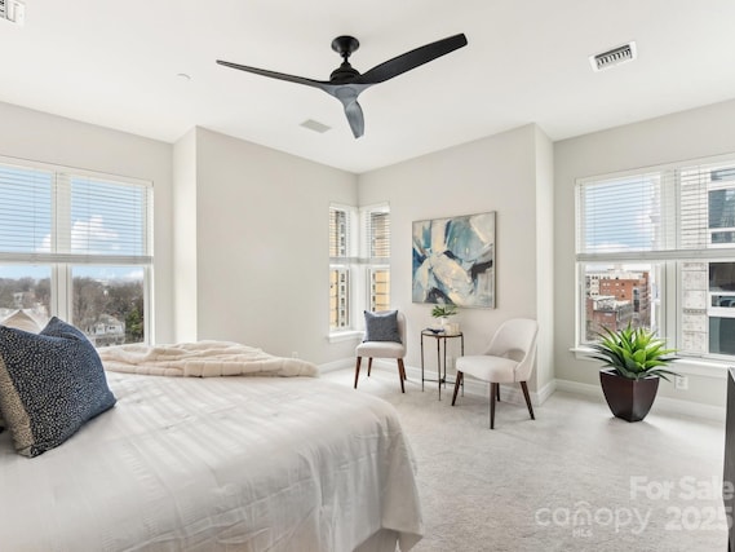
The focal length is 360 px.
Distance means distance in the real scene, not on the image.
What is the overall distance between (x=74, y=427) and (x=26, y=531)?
0.52m

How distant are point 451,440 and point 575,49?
9.59 ft

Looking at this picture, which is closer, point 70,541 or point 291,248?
point 70,541

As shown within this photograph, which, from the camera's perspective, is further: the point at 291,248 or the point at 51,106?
the point at 291,248

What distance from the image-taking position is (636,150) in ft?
12.2

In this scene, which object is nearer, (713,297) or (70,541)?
(70,541)

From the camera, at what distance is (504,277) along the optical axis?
12.7ft

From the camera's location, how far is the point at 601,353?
3685 millimetres

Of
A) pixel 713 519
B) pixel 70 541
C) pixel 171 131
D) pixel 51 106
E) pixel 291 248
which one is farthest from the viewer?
pixel 291 248

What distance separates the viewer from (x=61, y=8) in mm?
1954

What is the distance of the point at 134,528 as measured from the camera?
857 mm

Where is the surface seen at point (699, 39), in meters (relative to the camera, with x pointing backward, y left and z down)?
(-2.43, -2.13, -1.52)

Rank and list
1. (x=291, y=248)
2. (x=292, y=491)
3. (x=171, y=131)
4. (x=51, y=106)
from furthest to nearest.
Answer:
(x=291, y=248) → (x=171, y=131) → (x=51, y=106) → (x=292, y=491)

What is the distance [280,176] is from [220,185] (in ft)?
2.67

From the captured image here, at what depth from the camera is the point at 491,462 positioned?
8.30 feet

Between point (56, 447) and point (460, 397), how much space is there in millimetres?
3484

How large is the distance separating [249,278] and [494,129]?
120 inches

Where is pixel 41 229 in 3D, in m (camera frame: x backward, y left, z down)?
(-3.12, 2.95, -0.42)

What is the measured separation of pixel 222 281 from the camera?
3738mm

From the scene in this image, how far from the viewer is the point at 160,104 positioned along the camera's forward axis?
3059mm

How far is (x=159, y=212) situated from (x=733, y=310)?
5603 millimetres

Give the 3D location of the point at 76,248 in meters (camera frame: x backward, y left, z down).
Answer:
(-3.29, 2.77, -0.26)

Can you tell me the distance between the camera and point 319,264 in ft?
15.7
